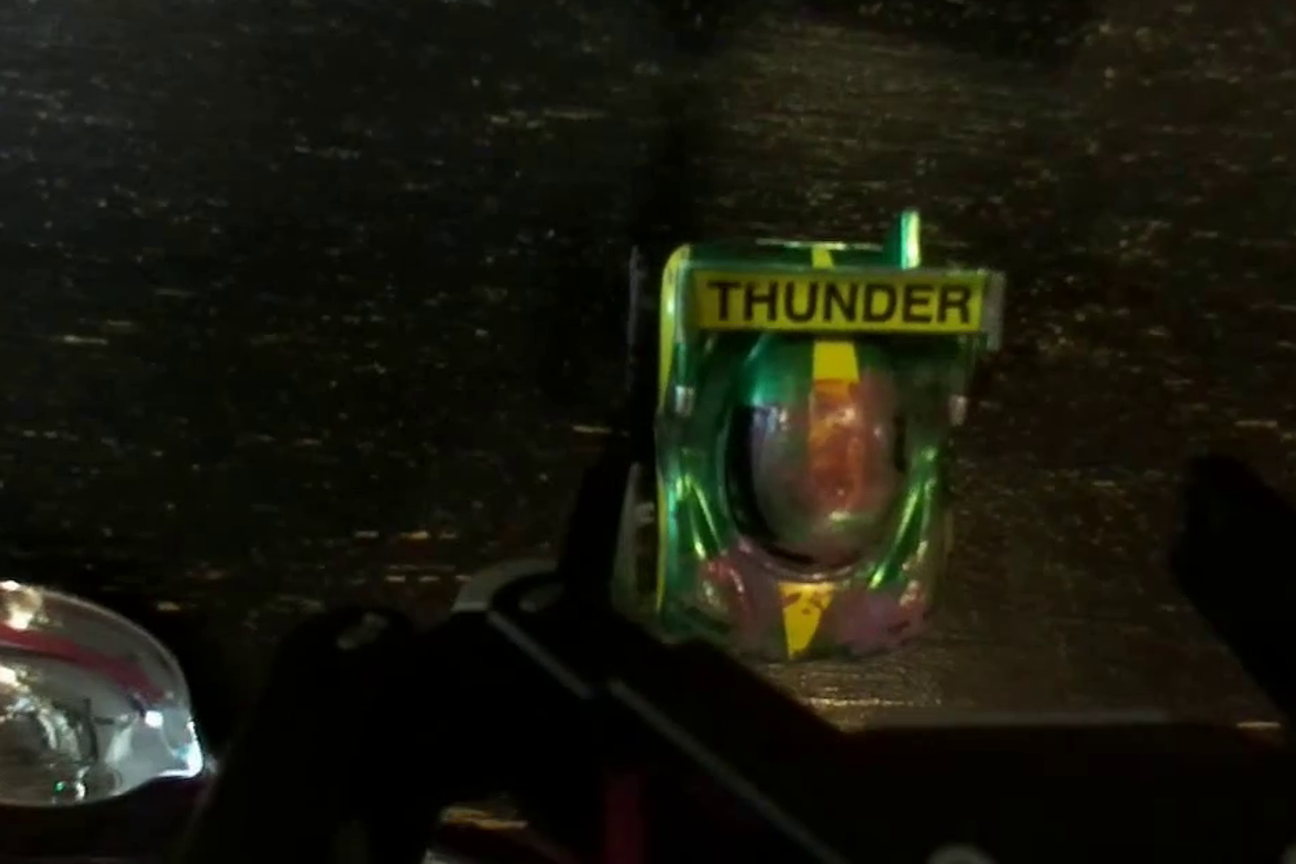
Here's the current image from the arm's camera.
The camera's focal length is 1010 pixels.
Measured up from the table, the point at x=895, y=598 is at 1.4 inches.
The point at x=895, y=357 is 1.5 inches above the table.
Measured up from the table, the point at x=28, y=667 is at 0.8 inches.
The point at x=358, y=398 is 0.0 inches above the table.
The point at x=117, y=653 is 0.6 inches above the table.
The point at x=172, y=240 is 0.0 inches above the table.
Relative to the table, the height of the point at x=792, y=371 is 1.5 inches.
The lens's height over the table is 8.0 inches.
